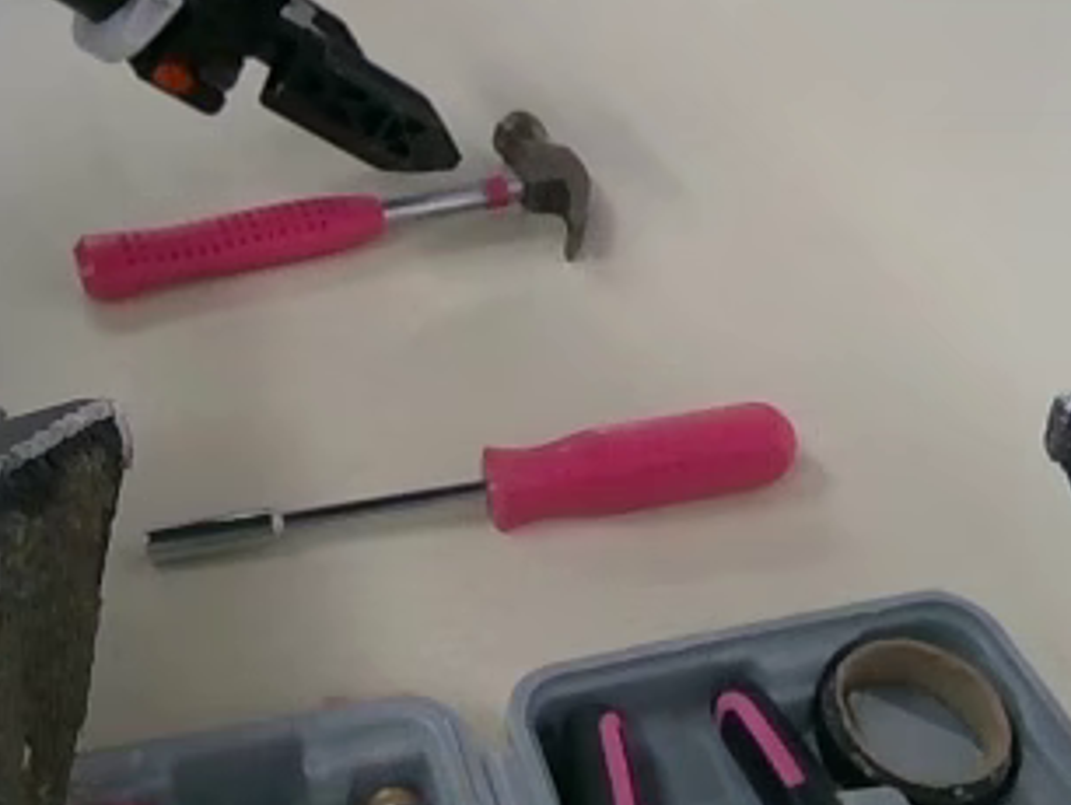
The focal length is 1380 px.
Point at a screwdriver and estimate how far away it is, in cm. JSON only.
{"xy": [726, 449], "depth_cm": 35.5}
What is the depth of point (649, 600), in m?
0.337
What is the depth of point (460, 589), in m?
0.336
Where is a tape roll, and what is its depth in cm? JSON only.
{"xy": [883, 659], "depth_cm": 30.6}
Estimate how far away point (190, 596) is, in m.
0.329
